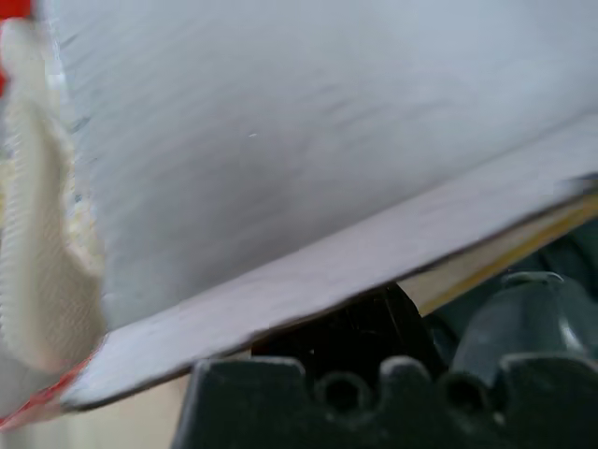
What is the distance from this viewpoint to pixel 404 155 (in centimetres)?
11.7

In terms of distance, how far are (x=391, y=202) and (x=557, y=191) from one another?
0.044 metres

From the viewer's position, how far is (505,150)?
111 mm

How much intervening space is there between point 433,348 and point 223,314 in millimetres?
50

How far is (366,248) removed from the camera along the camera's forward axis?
98mm

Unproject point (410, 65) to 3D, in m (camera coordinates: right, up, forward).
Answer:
(0.037, 0.052, 0.121)

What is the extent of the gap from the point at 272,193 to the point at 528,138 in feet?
0.266

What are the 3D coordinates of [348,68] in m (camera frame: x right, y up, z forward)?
(0.017, 0.053, 0.127)

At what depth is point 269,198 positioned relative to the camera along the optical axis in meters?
0.128

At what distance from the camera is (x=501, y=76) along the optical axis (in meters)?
0.113

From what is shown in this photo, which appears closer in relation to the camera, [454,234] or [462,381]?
[462,381]

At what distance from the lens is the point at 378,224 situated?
4.25 inches

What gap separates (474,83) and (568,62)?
0.084ft

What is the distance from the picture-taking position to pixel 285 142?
132 mm

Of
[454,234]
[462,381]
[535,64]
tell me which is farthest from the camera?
[535,64]

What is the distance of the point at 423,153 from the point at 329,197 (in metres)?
0.033

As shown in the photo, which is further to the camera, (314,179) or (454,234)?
(314,179)

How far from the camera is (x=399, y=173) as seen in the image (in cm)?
11.8

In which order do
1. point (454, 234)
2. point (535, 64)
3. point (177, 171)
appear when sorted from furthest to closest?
point (177, 171)
point (535, 64)
point (454, 234)

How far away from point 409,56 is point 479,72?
2.2 cm

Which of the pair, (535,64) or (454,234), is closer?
(454,234)

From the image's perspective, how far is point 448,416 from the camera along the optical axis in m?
0.051

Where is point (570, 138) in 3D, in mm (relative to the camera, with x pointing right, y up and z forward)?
(73, 23, 99)
